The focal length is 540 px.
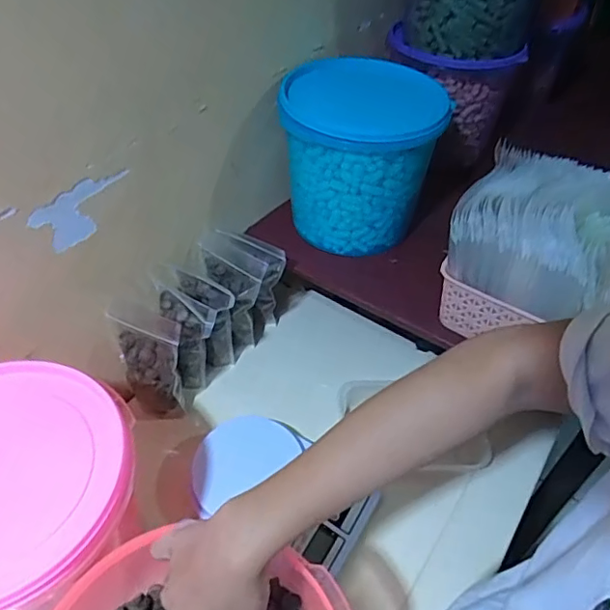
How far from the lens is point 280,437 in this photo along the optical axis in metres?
0.622

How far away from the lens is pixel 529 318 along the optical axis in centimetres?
55.9

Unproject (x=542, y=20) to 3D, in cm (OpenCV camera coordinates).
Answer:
(36.8, -43.9, 82.9)

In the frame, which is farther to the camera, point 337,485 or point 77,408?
point 77,408

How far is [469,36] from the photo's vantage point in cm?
73.9

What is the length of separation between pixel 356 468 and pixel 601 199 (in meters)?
0.492

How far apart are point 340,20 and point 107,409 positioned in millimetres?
600

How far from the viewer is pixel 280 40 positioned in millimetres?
811

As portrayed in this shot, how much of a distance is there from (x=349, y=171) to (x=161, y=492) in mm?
461

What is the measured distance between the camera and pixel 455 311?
0.616m

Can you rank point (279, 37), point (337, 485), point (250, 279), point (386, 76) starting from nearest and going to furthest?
point (337, 485), point (250, 279), point (386, 76), point (279, 37)

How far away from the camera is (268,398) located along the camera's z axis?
2.384 ft

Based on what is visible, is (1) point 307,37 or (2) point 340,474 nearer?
(2) point 340,474

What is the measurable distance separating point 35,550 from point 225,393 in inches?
13.36

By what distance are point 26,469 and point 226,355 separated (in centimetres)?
32.0

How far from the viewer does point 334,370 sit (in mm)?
756

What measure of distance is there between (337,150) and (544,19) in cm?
48.7

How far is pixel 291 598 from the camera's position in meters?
0.409

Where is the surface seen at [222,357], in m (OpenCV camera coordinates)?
(-0.111, 0.071, 0.722)

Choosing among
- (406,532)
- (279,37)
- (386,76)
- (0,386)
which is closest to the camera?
(0,386)

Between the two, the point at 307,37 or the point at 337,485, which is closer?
the point at 337,485

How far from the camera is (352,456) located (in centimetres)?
32.0

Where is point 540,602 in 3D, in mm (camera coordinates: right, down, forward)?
(123, 156, 282)
